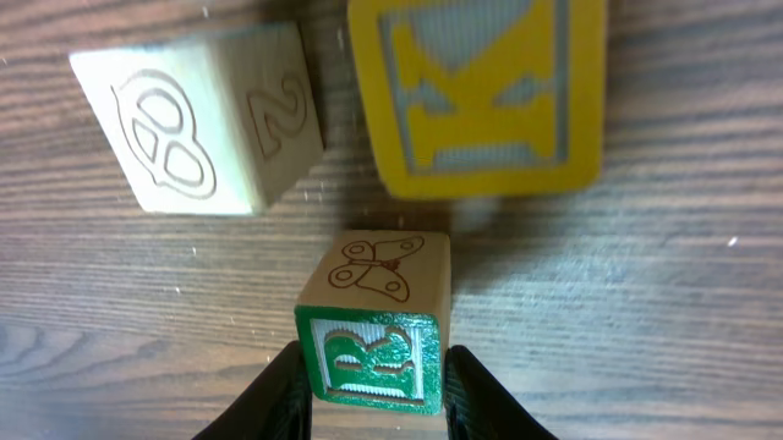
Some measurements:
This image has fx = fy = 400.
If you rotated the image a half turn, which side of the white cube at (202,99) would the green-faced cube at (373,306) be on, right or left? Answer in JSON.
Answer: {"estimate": "left"}
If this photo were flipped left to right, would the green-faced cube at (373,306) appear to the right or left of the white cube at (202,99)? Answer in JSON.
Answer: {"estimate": "left"}
